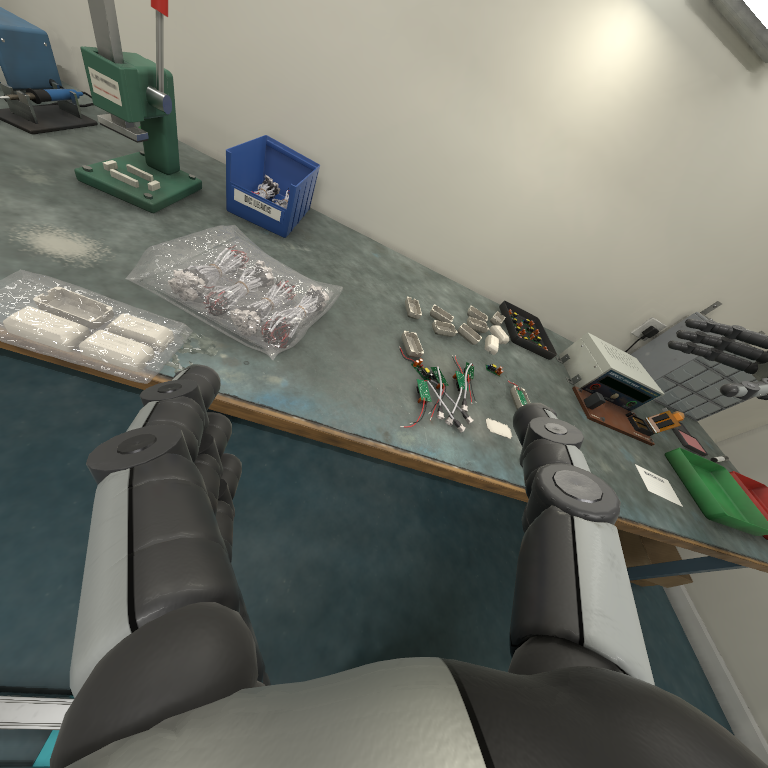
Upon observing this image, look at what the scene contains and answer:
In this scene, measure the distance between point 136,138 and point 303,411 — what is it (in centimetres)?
57.9

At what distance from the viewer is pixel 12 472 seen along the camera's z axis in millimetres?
797

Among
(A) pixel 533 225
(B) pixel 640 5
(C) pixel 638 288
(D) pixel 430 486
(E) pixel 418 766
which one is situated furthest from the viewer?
(D) pixel 430 486

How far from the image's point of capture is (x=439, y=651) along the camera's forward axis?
38.21 inches

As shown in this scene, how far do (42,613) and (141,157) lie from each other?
109.1 cm

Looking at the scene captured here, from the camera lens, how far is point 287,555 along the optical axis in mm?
952

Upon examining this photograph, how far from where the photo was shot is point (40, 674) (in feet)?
2.061

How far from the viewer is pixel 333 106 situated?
72.3cm

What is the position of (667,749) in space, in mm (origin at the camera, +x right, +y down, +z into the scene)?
(28, 36, 28)

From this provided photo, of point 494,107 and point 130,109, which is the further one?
point 494,107

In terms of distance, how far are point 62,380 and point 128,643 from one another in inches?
56.96

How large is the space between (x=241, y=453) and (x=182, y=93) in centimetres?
108.0

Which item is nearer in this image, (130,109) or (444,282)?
(130,109)

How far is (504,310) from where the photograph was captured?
3.287 ft

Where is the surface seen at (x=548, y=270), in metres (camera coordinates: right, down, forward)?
(0.574, -0.396, 0.984)

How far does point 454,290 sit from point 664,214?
633 millimetres

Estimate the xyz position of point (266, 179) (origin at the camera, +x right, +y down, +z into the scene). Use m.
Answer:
(-0.318, -0.553, 0.762)

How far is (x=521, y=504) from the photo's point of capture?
153.5cm

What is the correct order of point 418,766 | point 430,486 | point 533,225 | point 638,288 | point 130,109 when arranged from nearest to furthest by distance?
point 418,766 → point 130,109 → point 533,225 → point 638,288 → point 430,486

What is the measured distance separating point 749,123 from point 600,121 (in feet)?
1.153

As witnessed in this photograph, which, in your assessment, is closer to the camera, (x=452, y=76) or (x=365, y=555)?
(x=452, y=76)

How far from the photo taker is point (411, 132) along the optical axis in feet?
2.455

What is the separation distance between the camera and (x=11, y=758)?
56.0cm
